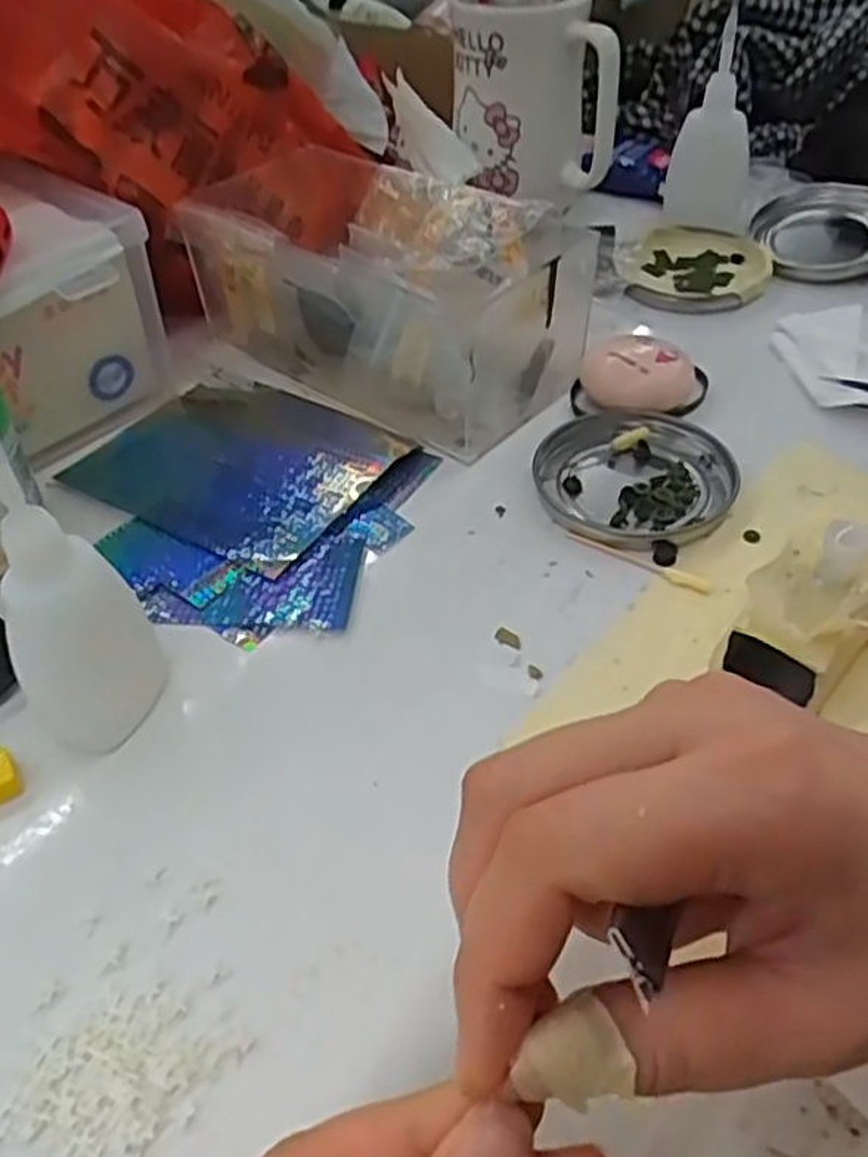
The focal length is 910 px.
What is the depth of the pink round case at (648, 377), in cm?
40.8
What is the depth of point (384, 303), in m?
0.388
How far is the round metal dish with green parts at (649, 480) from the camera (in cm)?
37.1
